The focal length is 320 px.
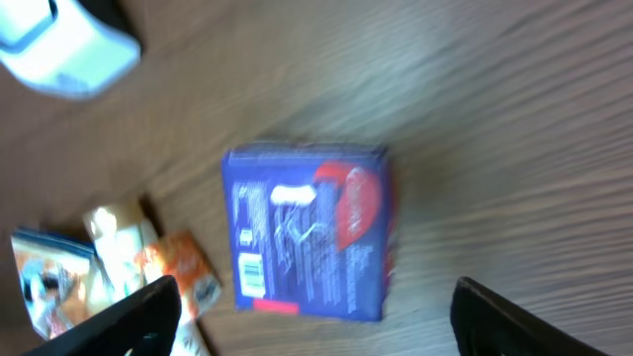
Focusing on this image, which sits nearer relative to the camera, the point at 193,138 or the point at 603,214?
the point at 603,214

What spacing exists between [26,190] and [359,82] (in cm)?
39.8

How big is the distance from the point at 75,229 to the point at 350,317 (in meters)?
0.324

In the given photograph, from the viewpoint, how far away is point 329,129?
260 mm

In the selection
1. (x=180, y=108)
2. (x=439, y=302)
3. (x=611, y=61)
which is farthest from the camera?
(x=180, y=108)

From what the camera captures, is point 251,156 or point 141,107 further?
point 141,107

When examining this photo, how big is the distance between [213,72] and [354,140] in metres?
0.138

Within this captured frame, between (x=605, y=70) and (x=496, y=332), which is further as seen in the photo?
(x=605, y=70)

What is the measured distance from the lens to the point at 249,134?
0.919ft

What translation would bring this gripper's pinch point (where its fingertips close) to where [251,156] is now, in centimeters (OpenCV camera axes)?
(-4.3, -4.9, 13.1)

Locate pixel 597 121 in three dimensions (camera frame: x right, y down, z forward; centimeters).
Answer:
(18.8, -3.7, 21.1)

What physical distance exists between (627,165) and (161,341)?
11.14 inches

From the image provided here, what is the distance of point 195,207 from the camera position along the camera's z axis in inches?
12.14

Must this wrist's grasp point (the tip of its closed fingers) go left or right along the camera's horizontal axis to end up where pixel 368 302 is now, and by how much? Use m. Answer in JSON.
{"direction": "right", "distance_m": 0.038}

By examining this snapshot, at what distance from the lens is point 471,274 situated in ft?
0.819

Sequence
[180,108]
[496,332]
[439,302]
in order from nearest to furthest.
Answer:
[496,332]
[439,302]
[180,108]

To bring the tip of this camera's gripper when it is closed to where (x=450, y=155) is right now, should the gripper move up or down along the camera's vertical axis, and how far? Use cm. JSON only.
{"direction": "up", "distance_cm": 5.0}

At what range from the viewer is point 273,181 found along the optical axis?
220 millimetres

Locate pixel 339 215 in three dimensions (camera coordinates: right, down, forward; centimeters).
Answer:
(1.7, 2.5, 21.0)

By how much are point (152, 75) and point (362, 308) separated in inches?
10.66

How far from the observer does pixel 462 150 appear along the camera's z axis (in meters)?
0.236

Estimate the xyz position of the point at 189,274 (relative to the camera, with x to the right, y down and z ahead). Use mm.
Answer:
(-111, 87, 286)

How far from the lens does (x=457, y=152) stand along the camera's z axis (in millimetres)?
237

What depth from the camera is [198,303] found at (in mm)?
281

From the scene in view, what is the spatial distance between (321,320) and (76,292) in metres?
0.232

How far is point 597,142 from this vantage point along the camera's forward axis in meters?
0.213

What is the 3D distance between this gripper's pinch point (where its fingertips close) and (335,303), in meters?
0.141
